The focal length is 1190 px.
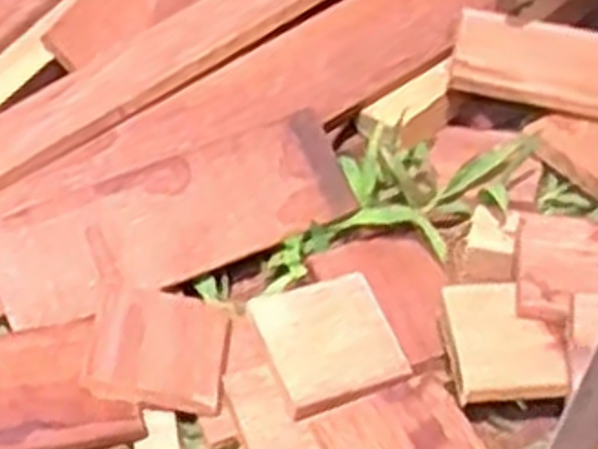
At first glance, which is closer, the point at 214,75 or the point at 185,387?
the point at 185,387

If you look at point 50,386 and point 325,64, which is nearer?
point 50,386

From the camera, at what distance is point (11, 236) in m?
0.609

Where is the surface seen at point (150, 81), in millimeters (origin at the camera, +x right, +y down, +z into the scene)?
(-86, -83, 688)

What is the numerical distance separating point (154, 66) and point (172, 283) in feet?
0.489

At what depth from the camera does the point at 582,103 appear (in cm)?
68.8

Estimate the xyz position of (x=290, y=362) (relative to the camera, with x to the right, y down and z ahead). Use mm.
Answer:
(-4, 66, 572)

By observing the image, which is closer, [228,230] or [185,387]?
[185,387]

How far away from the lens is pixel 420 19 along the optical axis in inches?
28.21

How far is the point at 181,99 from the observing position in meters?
0.680

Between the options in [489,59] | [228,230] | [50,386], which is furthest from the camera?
[489,59]

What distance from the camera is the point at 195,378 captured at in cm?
56.9

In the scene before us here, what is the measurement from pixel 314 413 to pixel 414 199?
0.538 ft

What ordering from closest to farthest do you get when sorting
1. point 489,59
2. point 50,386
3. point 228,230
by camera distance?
point 50,386, point 228,230, point 489,59

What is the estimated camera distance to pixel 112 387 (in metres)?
0.561

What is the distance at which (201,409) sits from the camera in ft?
1.859

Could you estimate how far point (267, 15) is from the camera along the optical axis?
72.1cm

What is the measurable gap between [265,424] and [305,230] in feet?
0.418

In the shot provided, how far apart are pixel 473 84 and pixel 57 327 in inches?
11.03

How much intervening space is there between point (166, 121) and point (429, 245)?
0.530 feet

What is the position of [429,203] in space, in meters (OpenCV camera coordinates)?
(0.073, -0.012, 0.672)

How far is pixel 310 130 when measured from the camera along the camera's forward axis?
0.668m

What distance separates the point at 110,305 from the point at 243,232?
0.089 metres
